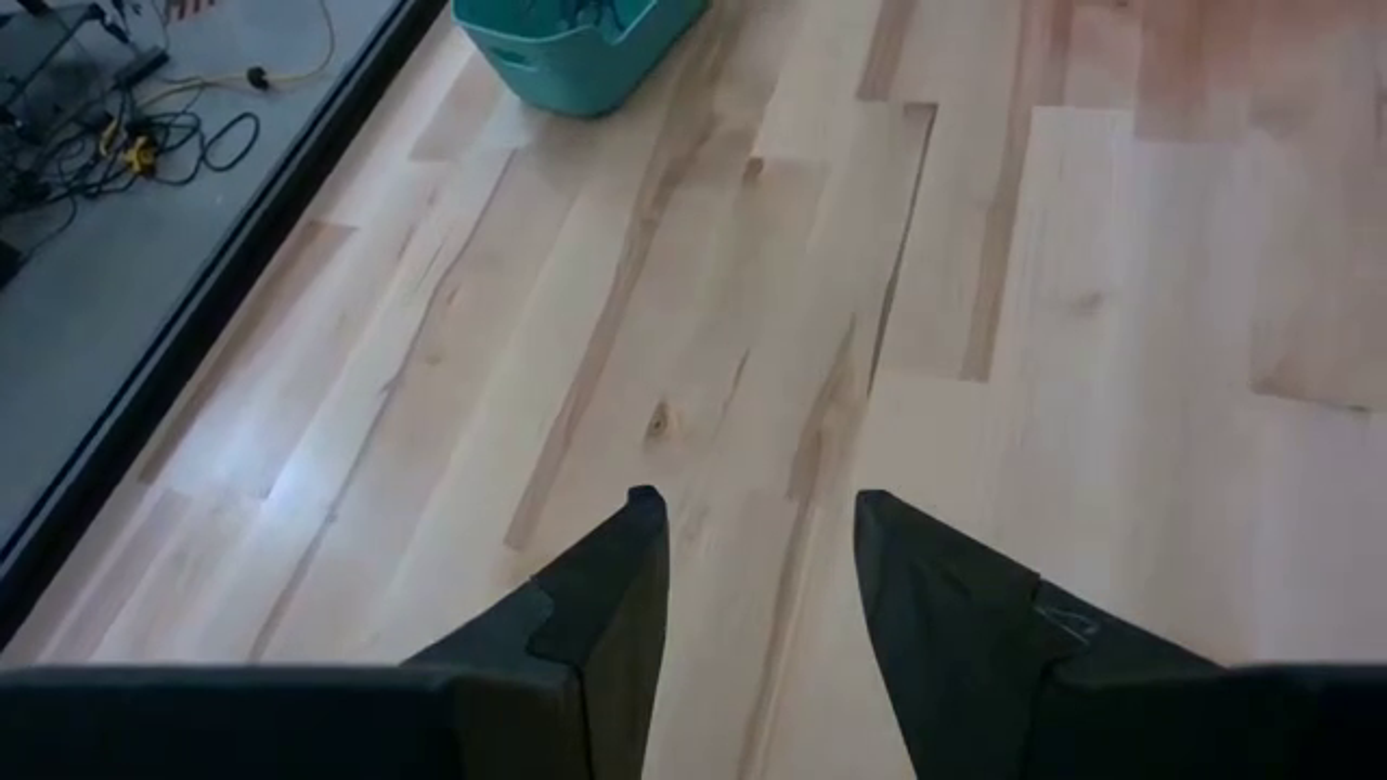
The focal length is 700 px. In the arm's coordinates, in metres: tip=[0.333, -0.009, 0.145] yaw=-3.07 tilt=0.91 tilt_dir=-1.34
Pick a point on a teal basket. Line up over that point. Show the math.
Teal basket: pixel (571, 50)
Where the gripper would land: (824, 679)
Gap right in the image ~ -0.098 m
Gap up in the image ~ 0.300 m
Image right, in the arm's axes = (cos(yaw), sin(yaw)) = (cos(-3.07), sin(-3.07)) = (-0.997, -0.072)
Image up, in the arm's axes = (-sin(yaw), cos(yaw)) = (0.072, -0.997)
Move = gap right * image right + gap up * image up = -0.098 * (-0.997, -0.072) + 0.300 * (0.072, -0.997) = (0.119, -0.292) m
New position = tip + move = (0.333, -0.009) + (0.119, -0.292) = (0.452, -0.301) m
Length of the move = sqrt(0.119**2 + (-0.292)**2) = 0.315 m
Lined up to begin with (within 0.02 m)? 0.315 >= 0.02, so no
